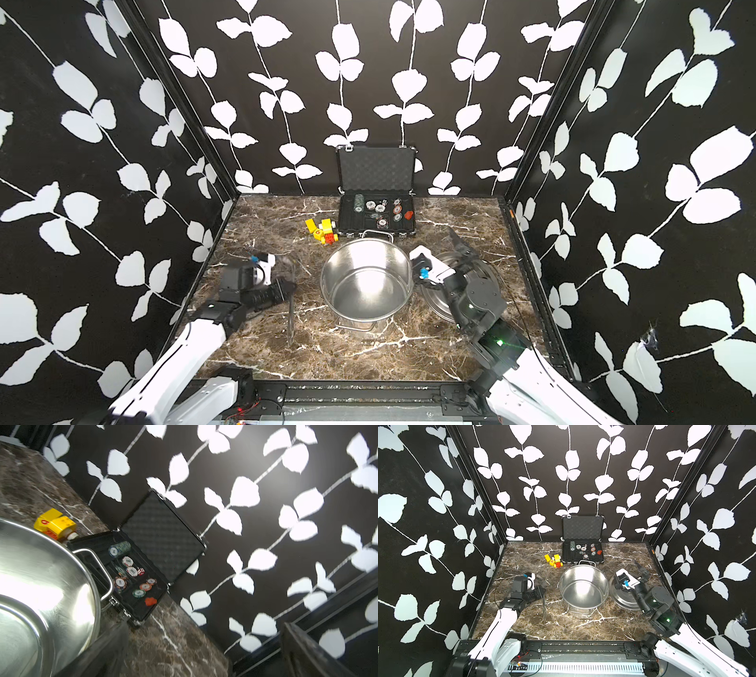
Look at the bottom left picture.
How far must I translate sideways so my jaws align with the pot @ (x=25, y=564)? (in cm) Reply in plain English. The arm's lateral step to align the jaws with the pot @ (x=25, y=564) is 29.1 cm left.
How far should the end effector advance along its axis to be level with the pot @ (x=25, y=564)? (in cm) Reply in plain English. The pot @ (x=25, y=564) lies ahead of the gripper tips, along the gripper axis, by 15.0 cm.
